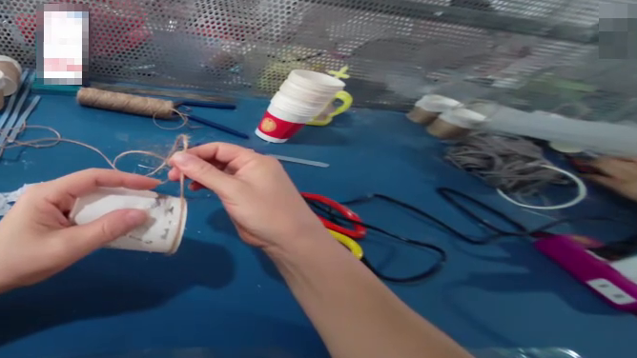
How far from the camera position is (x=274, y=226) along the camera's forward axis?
0.715 ft

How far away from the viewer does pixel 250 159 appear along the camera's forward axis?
237 mm

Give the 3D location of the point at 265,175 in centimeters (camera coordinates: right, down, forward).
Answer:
(-2.9, -0.2, 23.0)

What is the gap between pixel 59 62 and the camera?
1.332 feet

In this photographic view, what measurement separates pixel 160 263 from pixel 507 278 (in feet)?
1.237

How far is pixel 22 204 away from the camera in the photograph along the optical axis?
122 mm

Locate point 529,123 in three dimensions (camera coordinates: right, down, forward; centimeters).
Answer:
(38.0, -16.5, 97.1)

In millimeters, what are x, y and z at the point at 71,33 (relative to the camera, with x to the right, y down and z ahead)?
(-379, -348, 399)

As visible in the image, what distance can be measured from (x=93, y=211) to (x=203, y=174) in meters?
0.086

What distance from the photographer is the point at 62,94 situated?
38.8cm

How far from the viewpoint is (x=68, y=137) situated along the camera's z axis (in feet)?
1.046

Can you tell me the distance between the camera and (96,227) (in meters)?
0.144

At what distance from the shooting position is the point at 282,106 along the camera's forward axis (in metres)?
0.505

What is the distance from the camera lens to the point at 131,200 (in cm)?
17.6
